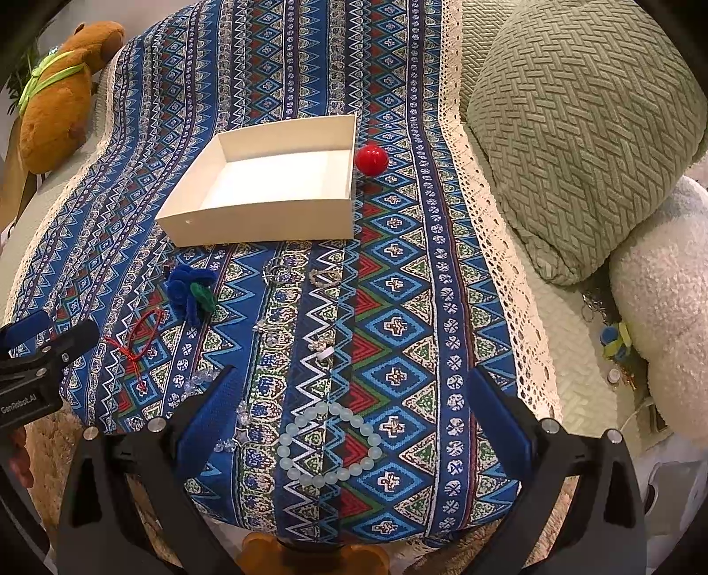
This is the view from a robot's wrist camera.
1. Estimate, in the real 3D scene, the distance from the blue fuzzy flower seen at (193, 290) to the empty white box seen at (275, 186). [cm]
Somewhere around 16.7 cm.
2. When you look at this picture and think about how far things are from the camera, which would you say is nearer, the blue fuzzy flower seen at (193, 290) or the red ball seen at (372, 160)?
I'd say the blue fuzzy flower.
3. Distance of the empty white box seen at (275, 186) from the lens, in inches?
It's about 11.5 in away.
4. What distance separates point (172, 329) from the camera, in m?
Around 0.204 m.
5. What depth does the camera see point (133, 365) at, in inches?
7.3 in from the camera.
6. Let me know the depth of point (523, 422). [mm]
65 mm, roughly.
